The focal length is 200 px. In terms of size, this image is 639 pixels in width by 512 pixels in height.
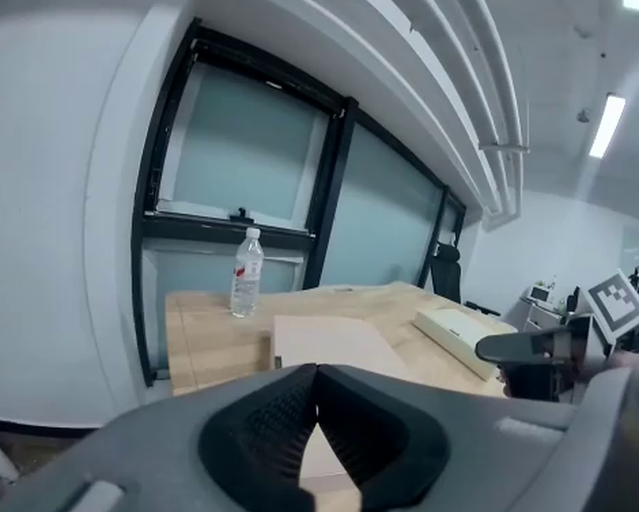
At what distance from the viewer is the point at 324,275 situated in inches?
55.31

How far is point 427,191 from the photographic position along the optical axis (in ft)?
6.667

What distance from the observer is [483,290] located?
10.346 ft

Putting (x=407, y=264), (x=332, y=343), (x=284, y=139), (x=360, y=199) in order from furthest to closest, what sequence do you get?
(x=407, y=264) > (x=360, y=199) > (x=284, y=139) > (x=332, y=343)

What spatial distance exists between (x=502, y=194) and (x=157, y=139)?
11.694 ft

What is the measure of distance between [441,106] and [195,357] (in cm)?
184.2

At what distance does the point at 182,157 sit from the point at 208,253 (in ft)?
1.504

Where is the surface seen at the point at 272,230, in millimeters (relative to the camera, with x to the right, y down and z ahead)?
(-241, -131, 1039)

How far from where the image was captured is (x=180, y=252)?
839 mm

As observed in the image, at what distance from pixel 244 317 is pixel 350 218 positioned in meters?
1.094

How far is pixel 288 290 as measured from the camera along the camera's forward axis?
49.84 inches

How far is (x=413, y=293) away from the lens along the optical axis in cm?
115.6

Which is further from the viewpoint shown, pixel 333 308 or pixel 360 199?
pixel 360 199

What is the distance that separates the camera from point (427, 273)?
230.5 cm

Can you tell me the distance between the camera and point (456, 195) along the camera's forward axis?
94.40 inches

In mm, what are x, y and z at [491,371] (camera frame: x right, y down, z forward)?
(435, 284, 383)

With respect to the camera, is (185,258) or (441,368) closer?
(441,368)

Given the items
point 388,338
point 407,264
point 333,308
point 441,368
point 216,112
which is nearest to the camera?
point 441,368

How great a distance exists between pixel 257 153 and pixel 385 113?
0.854 meters

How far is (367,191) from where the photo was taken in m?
1.460

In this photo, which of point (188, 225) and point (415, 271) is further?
point (415, 271)

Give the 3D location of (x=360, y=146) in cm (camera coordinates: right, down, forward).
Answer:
(28.5, -75.6, 131.5)

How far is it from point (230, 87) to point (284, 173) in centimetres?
50.5
